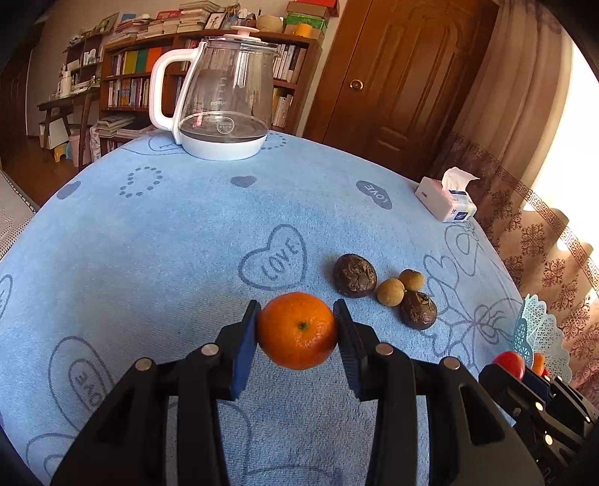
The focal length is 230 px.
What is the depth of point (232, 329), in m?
0.092
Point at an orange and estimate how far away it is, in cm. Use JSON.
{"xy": [296, 329], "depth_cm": 9.4}
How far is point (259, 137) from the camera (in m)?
0.316
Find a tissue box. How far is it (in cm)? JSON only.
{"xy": [448, 206], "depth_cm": 35.0}
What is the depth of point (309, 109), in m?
1.173
